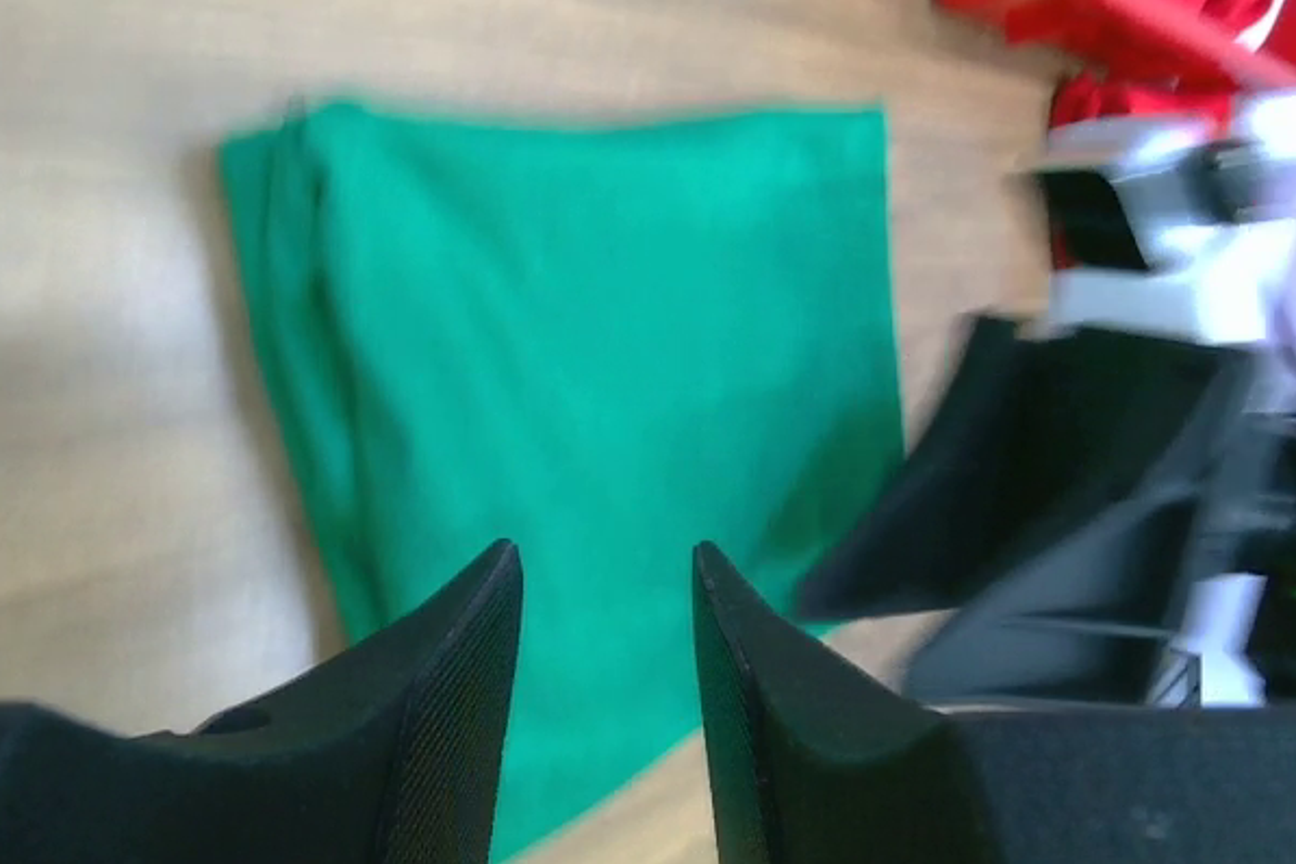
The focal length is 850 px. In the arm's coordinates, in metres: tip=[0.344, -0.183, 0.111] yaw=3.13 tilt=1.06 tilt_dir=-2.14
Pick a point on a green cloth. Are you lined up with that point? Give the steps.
Green cloth: pixel (600, 346)
Going straight down, the gripper lands at: (389, 522)
Offset right in the image ≈ 0.064 m
Offset up in the image ≈ 0.046 m
Image right, in the arm's axes = (cos(yaw), sin(yaw)) = (cos(3.13), sin(3.13)) = (-1.000, 0.012)
Image up, in the arm's axes = (-sin(yaw), cos(yaw)) = (-0.012, -1.000)
Move = offset right × image right + offset up × image up = 0.064 × (-1.000, 0.012) + 0.046 × (-0.012, -1.000) = (-0.065, -0.045) m
Target = tip + move = (0.344, -0.183) + (-0.065, -0.045) = (0.279, -0.228) m
Distance to move = √((-0.065)² + (-0.045)²) = 0.079 m
Lined up (within 0.02 m)? 0.079 ≥ 0.02, so no
